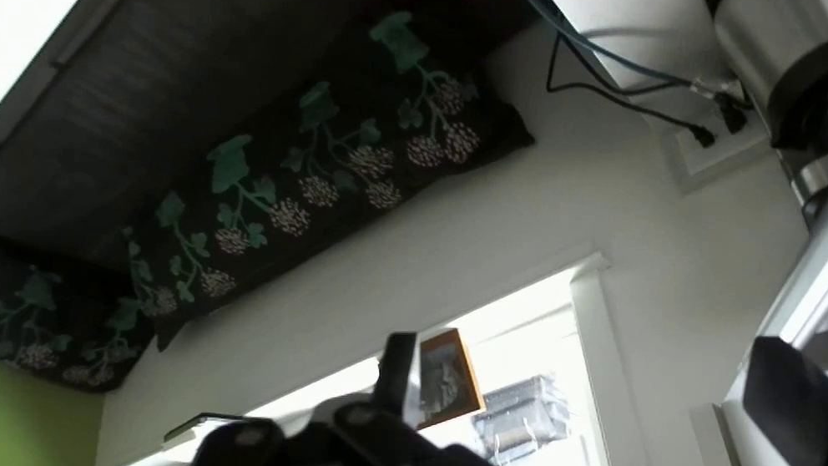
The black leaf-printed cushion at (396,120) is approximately 31.0cm in width.
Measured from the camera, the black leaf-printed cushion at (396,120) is 110.1cm away.
